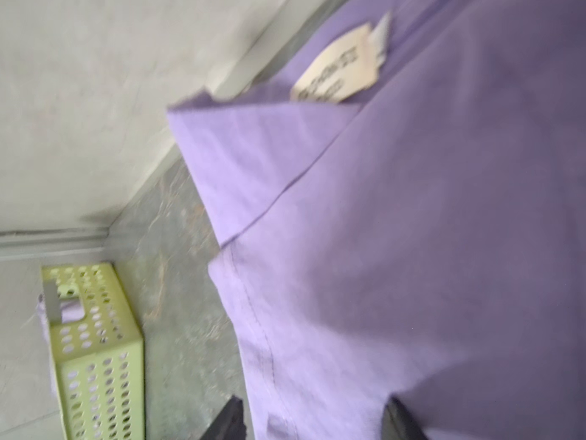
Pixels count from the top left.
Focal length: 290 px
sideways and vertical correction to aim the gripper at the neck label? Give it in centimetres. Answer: 1.0 to the right / 9.5 up
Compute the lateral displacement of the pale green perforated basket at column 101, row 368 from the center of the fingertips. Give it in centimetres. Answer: 23.7 to the left
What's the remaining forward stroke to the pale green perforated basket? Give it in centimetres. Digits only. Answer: 17.1
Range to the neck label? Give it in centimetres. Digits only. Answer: 9.5
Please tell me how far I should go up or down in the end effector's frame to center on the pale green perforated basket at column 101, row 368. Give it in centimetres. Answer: 17.0 down
